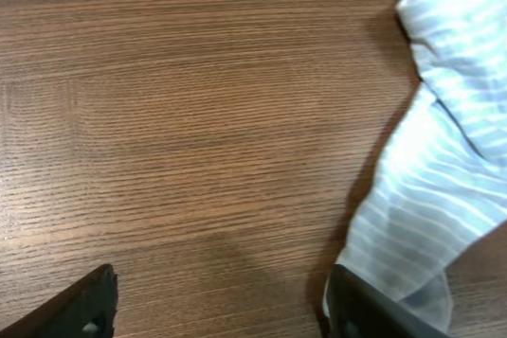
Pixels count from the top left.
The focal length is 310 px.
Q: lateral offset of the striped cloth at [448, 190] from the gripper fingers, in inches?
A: right: 6
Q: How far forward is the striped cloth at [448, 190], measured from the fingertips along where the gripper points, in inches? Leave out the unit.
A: 4
